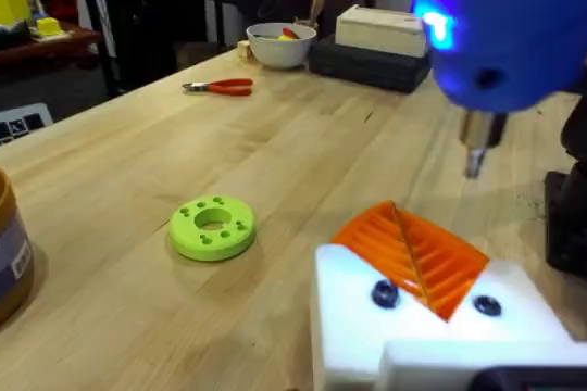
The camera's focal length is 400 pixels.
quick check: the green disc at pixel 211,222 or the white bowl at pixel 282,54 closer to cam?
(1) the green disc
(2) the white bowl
(1) the green disc
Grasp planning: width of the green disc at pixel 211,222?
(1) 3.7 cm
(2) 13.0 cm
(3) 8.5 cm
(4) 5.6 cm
(3) 8.5 cm
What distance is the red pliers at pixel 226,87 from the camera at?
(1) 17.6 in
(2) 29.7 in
(2) 29.7 in
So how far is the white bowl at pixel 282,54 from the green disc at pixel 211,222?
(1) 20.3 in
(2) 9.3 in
(1) 20.3 in
